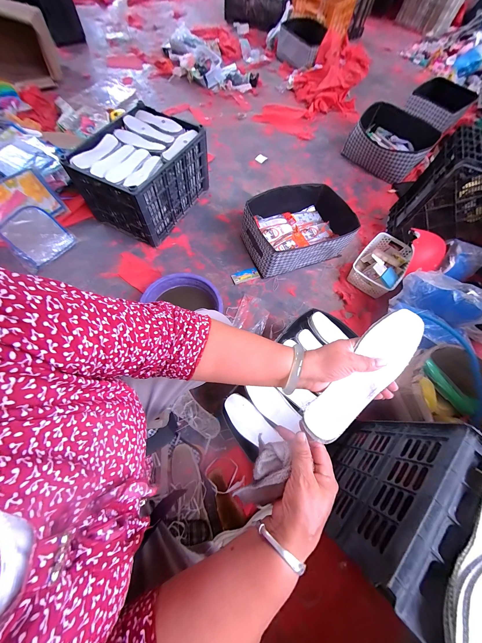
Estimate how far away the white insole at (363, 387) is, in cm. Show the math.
Edge pixels: (413, 313), (315, 440)
Physical size ≈ 22.6 cm
Apparent size = √((413 − 315)² + (440 − 313)²) = 160 px
Focal length ≈ 220 px
Distance from the camera = focal length × physical size / apparent size = 220 × 22.6 / 160 = 31.1 cm
